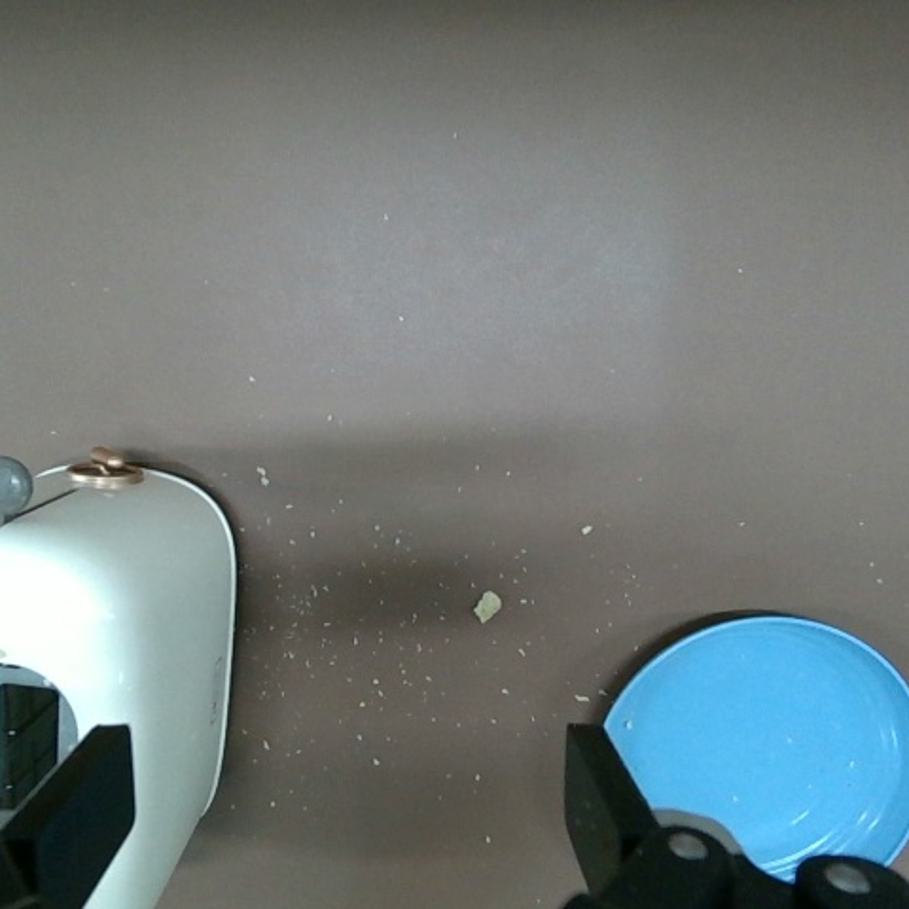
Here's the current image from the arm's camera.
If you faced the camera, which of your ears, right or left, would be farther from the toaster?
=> left
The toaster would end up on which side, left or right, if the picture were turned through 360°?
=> left
